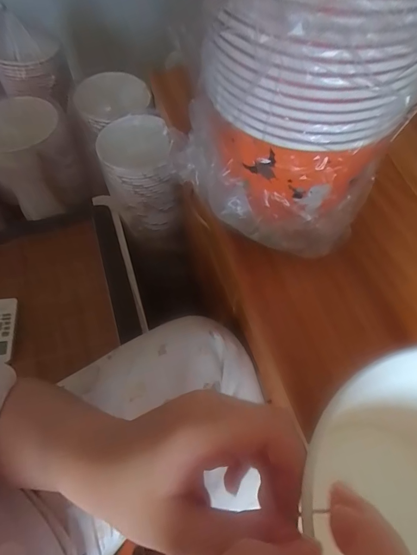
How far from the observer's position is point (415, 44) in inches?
8.44

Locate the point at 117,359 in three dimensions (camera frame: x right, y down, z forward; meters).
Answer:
(-0.123, 0.112, 0.478)

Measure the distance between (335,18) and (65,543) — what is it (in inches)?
20.17

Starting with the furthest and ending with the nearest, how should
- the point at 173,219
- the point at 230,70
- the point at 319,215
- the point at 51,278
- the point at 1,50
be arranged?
1. the point at 1,50
2. the point at 173,219
3. the point at 51,278
4. the point at 319,215
5. the point at 230,70

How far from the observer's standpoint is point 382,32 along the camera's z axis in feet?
0.670

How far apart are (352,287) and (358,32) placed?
229 millimetres

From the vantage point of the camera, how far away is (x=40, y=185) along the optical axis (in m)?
0.808

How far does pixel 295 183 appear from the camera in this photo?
30.6 cm

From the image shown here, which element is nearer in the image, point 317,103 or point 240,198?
point 317,103

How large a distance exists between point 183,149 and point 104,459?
329mm

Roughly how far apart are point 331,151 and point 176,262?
0.721 metres

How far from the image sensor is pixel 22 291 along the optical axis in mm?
738

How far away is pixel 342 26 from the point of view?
0.199m

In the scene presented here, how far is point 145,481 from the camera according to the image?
16.5cm

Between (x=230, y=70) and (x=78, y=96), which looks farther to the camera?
(x=78, y=96)

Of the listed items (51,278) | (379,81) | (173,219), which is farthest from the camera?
(173,219)

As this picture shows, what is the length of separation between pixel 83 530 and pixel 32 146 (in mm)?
686

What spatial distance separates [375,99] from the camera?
0.239 m

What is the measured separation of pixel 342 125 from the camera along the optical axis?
25.0 centimetres

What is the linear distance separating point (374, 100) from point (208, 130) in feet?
0.467

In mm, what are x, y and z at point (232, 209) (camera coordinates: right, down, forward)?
(24, -64, 345)

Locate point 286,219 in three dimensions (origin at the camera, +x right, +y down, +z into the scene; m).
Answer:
(0.074, -0.054, 0.338)

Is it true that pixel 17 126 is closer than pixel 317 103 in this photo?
No
